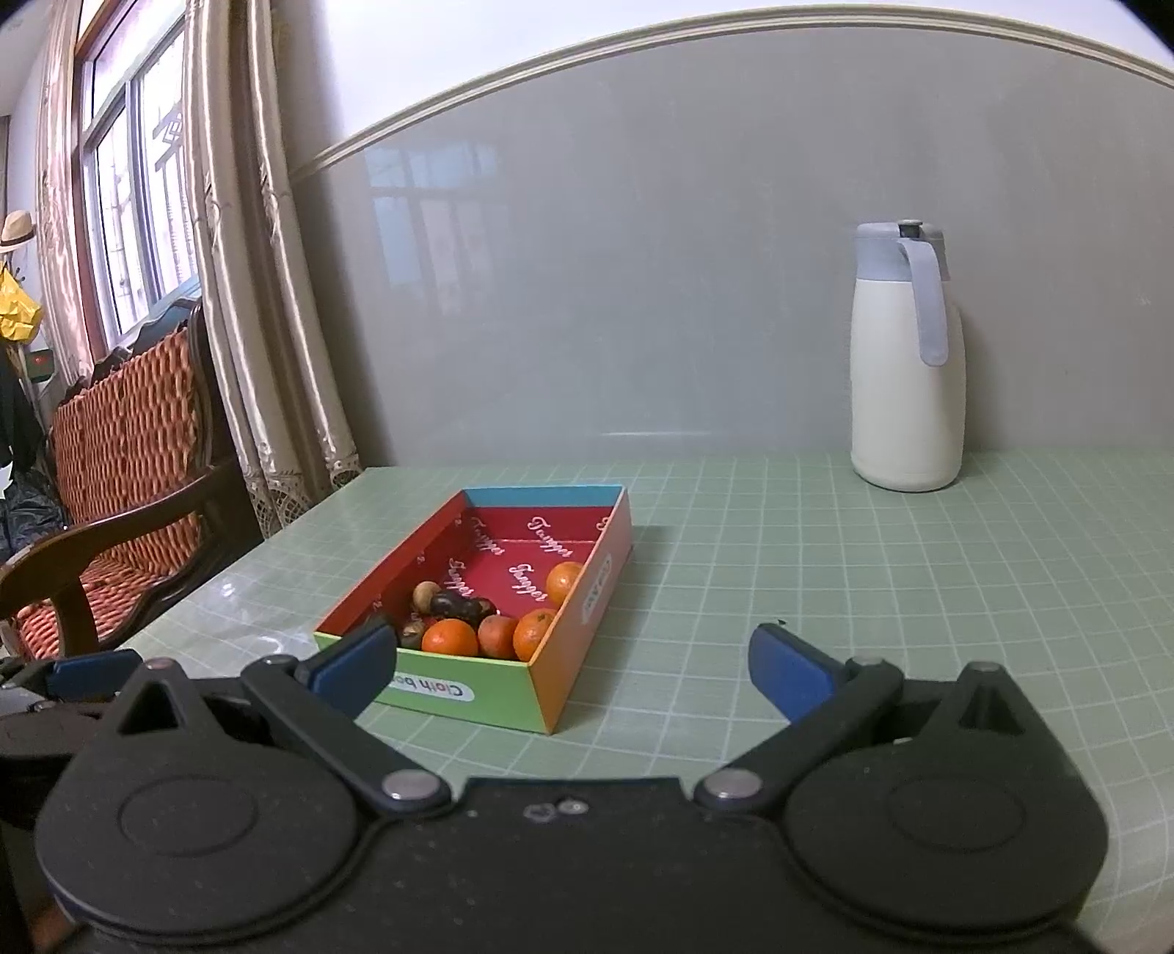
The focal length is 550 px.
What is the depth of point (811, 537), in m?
0.451
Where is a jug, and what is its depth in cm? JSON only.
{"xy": [907, 359], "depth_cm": 42.8}
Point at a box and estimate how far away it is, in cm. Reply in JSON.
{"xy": [495, 541], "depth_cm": 53.9}
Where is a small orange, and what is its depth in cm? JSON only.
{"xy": [450, 637], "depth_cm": 34.8}
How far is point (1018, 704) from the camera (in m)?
0.063
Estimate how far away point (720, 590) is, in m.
0.410
